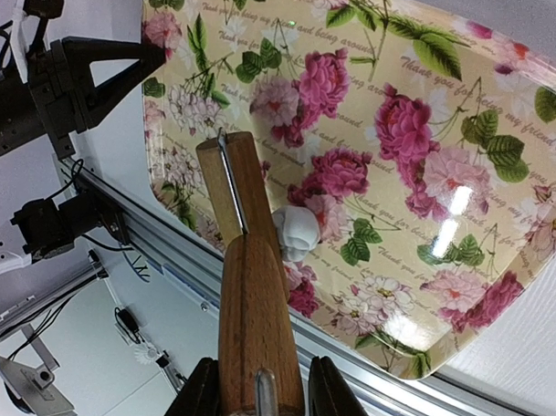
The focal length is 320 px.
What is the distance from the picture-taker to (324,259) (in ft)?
0.68

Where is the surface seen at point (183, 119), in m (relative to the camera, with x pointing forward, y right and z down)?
(0.239, -0.076, -0.071)

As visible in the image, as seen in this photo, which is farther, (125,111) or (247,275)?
(125,111)

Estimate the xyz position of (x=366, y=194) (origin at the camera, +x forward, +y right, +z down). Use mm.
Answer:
(166, 48, -7)

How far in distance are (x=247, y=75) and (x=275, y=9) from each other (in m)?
0.04

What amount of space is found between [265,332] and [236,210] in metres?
0.07

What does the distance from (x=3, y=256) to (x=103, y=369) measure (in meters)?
1.22

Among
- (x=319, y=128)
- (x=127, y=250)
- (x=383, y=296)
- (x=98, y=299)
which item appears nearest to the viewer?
(x=319, y=128)

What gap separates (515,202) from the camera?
0.382 ft

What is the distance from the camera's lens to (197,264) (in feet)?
1.06

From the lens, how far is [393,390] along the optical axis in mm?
210

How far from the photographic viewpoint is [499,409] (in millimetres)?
154

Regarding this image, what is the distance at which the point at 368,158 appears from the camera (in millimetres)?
156

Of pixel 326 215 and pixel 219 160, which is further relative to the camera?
pixel 326 215

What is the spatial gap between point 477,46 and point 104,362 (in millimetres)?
1623

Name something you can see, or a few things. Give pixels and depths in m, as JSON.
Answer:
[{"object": "dough", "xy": [296, 230], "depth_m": 0.178}]

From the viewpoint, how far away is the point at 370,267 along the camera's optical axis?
186 millimetres

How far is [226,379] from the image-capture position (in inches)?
3.02
